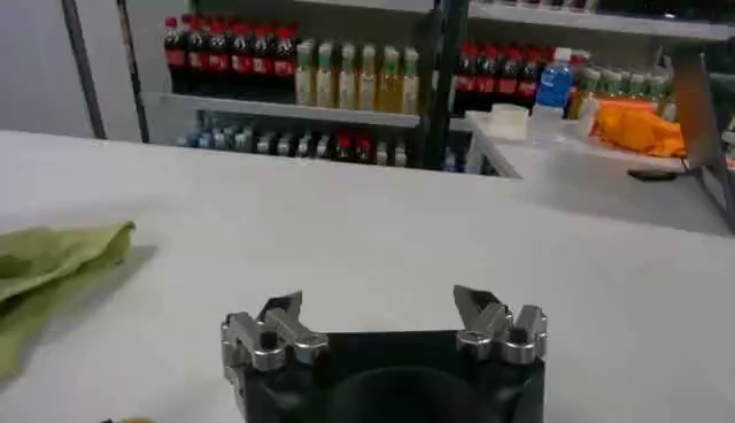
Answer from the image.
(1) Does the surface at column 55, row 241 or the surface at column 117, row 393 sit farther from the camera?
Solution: the surface at column 55, row 241
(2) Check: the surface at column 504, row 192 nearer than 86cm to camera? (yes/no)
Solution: yes
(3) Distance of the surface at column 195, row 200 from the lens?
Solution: 47.7cm
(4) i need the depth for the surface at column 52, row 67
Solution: 181.0cm
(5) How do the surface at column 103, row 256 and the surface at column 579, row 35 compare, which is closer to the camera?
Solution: the surface at column 103, row 256
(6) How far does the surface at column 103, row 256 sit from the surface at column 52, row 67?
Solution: 209.3cm
